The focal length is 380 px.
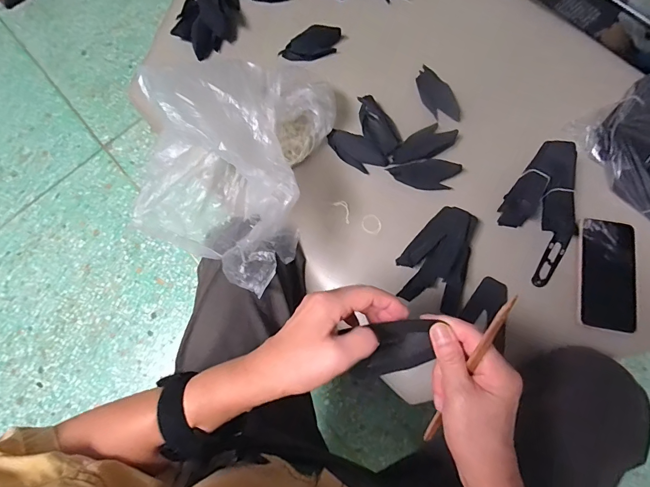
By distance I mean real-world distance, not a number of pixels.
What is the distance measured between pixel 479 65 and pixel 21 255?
3.817ft

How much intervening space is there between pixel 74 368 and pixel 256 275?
2.383 ft

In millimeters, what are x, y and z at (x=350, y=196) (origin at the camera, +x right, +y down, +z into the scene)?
(39, -73, 595)

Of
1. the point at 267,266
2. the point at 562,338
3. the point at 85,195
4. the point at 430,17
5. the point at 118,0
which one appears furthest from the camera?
the point at 118,0

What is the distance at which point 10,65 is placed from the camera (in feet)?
3.919

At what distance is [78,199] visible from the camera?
3.405ft

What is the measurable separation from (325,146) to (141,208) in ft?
0.952

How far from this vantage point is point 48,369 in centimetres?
91.1

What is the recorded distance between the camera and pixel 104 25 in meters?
1.225

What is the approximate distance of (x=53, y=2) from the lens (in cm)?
125.9

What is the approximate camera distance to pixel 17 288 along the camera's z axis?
968 millimetres

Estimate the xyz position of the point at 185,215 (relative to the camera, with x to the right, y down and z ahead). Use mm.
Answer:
(-195, -39, 536)

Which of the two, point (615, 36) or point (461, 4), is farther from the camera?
point (615, 36)

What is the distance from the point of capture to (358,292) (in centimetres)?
32.1

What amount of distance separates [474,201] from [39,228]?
1.086 m

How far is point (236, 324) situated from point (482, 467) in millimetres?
299

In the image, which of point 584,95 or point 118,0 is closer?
point 584,95

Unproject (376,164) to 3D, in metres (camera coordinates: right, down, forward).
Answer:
(0.080, -0.123, 0.598)

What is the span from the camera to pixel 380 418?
0.849 meters

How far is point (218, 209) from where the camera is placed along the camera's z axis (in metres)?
0.545

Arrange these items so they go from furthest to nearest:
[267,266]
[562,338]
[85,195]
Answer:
[85,195], [562,338], [267,266]

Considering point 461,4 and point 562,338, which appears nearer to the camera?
point 562,338

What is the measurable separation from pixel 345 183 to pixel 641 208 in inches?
16.83
